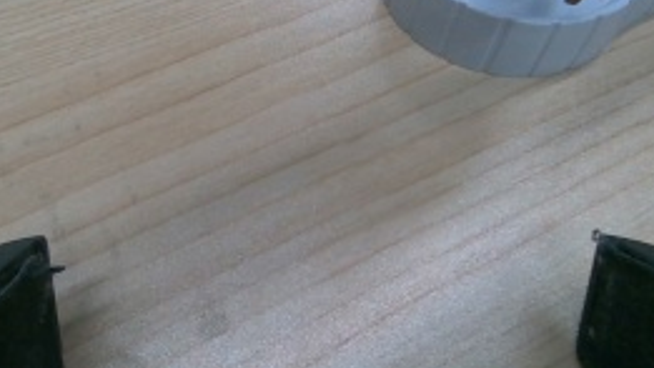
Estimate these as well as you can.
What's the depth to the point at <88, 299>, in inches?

Around 3.7 in.

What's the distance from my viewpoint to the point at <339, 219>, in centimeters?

It's about 10.7 cm away.

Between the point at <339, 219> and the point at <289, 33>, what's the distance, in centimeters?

Around 5.0 cm, point to point.

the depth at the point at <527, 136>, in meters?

Maybe 0.122 m.

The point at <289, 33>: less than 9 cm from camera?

no

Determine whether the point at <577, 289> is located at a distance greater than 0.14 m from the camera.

no

